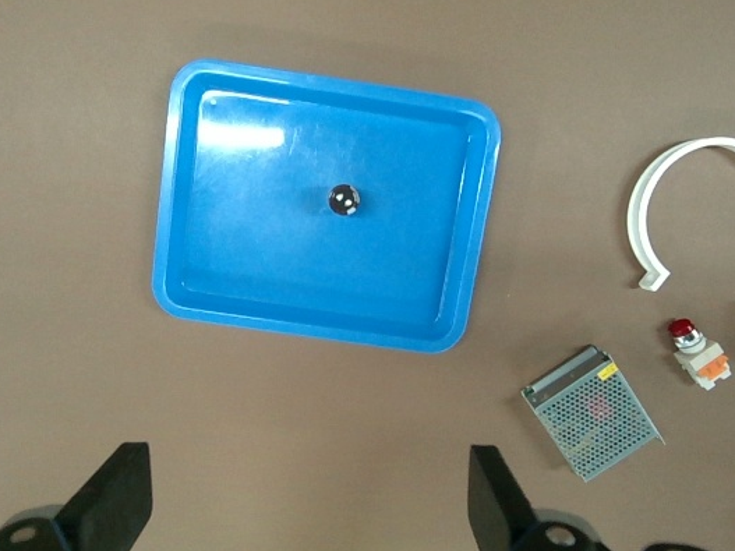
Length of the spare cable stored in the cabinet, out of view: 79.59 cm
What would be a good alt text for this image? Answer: Top-down view of a blue tray and a few loose parts on a brown surface, with black gripper fingers below.
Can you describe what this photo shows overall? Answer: A blue rectangular tray with a small black and white round object in it sits on a plain brown surface. To the right are a white curved piece, a small part with a red top and a metal box with a perforated cover. Two black gripper fingers show at the bottom edge.
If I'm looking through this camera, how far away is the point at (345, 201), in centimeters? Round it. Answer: 53cm
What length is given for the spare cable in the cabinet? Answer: The spare cable's length is given as 79.59 cm.
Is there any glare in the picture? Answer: Yes, a bright white reflection shows on the upper left part of the tray's shiny floor.
